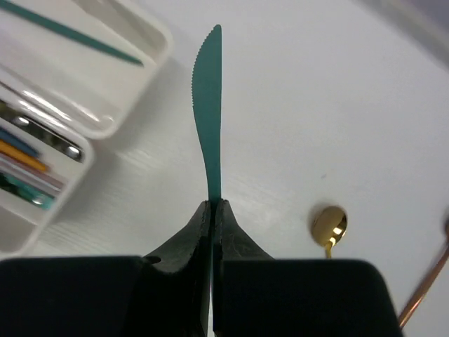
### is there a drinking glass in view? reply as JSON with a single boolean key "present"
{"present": false}

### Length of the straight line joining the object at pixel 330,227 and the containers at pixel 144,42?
24.6 centimetres

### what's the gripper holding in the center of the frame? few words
a teal table knife

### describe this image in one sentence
A black gripper holds a teal knife upright over a white surface, with white trays of colored utensils on the left and a gold spoon and a copper-colored utensil on the right.

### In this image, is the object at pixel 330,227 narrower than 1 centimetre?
no

